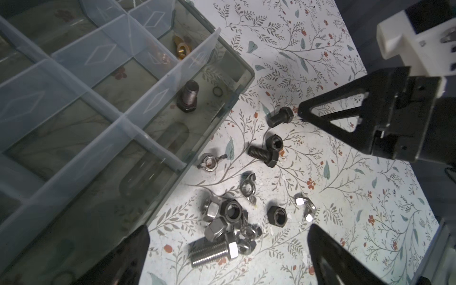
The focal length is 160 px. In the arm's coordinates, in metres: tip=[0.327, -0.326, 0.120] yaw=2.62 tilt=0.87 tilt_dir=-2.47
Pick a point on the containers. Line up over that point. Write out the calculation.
Containers: at (158, 98)
Spot straight below the gripper: (192, 216)
Error right in the image ≈ -0.051 m
Error up in the image ≈ 0.107 m
Image right, in the arm's axes = (cos(yaw), sin(yaw)) = (cos(2.62), sin(2.62)) = (-0.867, 0.498)
Image up, in the arm's axes = (-sin(yaw), cos(yaw)) = (-0.498, -0.867)
Move = error right × image right + error up × image up = -0.051 × (-0.867, 0.498) + 0.107 × (-0.498, -0.867) = (-0.009, -0.118) m
Target = tip + move = (0.327, -0.326) + (-0.009, -0.118) = (0.318, -0.444) m
Length of the move = √((-0.009)² + (-0.118)²) = 0.118 m
Already lined up (within 0.02 m)? 0.118 ≥ 0.02, so no
